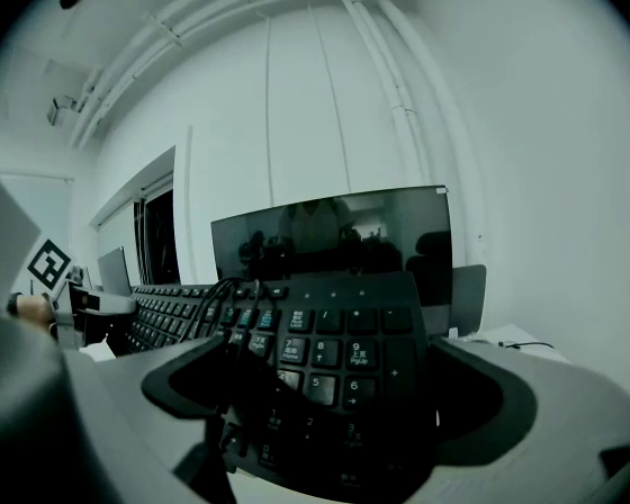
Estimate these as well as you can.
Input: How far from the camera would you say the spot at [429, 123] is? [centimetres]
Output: 50.0 centimetres.
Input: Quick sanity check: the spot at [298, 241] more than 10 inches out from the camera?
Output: yes
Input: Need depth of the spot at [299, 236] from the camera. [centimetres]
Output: Around 40.0 centimetres.
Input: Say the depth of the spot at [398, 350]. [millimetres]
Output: Maybe 82 millimetres.
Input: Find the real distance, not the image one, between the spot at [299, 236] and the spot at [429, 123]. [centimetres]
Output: Around 69.0 centimetres.
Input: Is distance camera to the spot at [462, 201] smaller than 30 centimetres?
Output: no
